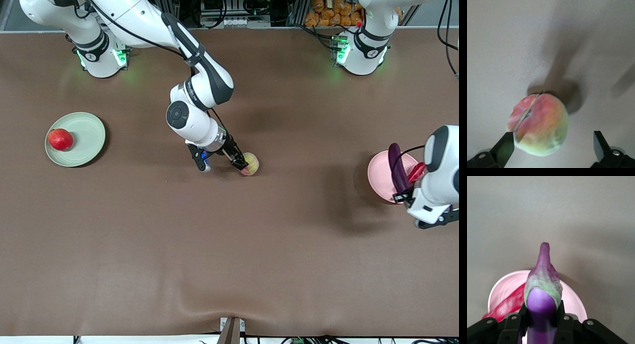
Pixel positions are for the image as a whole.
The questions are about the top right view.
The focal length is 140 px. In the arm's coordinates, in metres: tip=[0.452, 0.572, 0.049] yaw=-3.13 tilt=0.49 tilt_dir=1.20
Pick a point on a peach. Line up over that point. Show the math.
Peach: at (539, 124)
Where the gripper would land: (553, 133)
Gap right in the picture ≈ -0.013 m
Gap up in the picture ≈ 0.025 m
Picture right, in the arm's axes = (cos(yaw), sin(yaw)) = (cos(-3.13), sin(-3.13)) = (-1.000, -0.012)
Picture up, in the arm's axes = (-sin(yaw), cos(yaw)) = (0.012, -1.000)
Move = gap right × picture right + gap up × picture up = -0.013 × (-1.000, -0.012) + 0.025 × (0.012, -1.000) = (0.013, -0.025) m
Goal = tip + move = (0.452, 0.572) + (0.013, -0.025) = (0.465, 0.547) m
Length of the move = √(0.013² + (-0.025)²) = 0.028 m
Lined up to begin with (within 0.02 m)? 0.028 ≥ 0.02, so no
